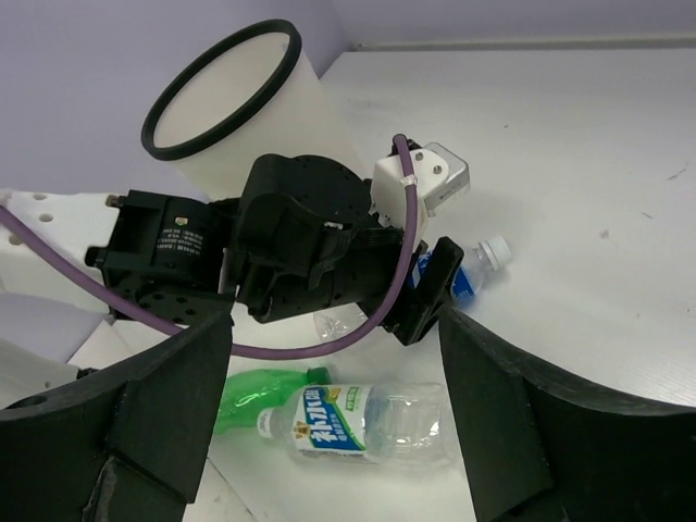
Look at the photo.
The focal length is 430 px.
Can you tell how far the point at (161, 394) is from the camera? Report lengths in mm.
94
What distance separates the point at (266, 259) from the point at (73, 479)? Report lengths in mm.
196
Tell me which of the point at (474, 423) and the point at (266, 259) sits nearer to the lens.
point at (474, 423)
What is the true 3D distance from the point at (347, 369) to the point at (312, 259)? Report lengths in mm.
238
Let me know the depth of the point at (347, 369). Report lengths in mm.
465
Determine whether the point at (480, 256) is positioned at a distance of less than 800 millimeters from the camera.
yes
